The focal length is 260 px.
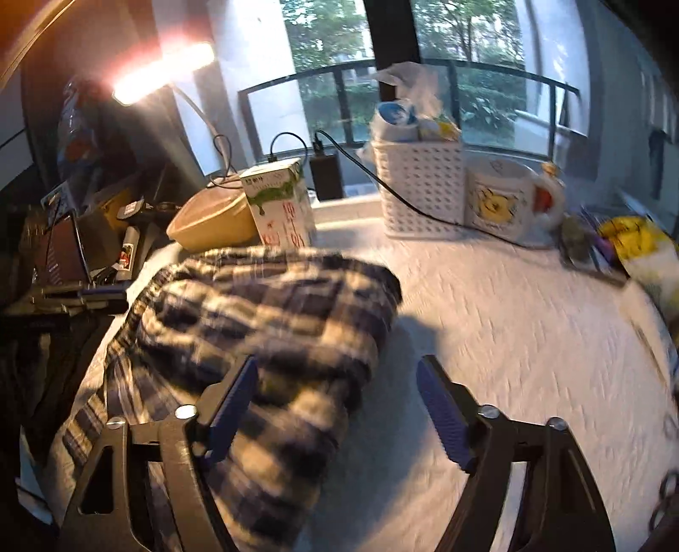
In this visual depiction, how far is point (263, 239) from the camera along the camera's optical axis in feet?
1.052

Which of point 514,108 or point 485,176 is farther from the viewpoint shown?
point 514,108

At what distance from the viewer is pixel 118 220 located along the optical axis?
333 millimetres

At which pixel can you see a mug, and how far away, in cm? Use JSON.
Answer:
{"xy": [504, 199], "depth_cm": 22.6}

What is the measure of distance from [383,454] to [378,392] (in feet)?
0.147

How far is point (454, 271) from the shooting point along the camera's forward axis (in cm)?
23.8

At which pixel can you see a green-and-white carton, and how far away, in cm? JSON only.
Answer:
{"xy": [280, 204], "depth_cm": 28.3}

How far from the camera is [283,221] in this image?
29.8cm

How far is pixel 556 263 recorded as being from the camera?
0.211m

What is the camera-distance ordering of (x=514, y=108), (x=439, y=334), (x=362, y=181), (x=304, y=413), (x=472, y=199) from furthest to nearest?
1. (x=514, y=108)
2. (x=362, y=181)
3. (x=472, y=199)
4. (x=439, y=334)
5. (x=304, y=413)

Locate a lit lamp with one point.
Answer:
[165, 72]

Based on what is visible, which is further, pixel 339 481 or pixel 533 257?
pixel 533 257

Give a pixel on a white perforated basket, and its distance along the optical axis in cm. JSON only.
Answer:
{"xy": [420, 187], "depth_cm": 24.7}

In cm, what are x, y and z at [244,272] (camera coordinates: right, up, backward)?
(-6.7, 1.4, -18.2)

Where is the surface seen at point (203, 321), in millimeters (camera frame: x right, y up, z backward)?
(-91, -21, -162)

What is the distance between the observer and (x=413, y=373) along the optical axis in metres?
0.172

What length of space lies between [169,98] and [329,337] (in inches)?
18.91

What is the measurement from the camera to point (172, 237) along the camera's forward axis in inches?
13.15

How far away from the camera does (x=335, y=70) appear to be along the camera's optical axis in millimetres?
1300

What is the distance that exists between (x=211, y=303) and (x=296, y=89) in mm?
1992
